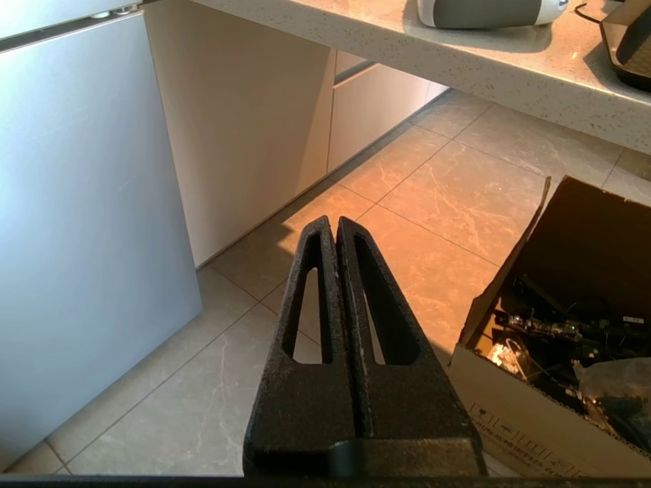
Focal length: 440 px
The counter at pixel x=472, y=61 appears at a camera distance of 454 mm.
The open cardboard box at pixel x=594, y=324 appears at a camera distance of 1095 mm.
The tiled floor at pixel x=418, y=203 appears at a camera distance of 1588 mm.
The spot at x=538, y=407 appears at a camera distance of 768 mm.
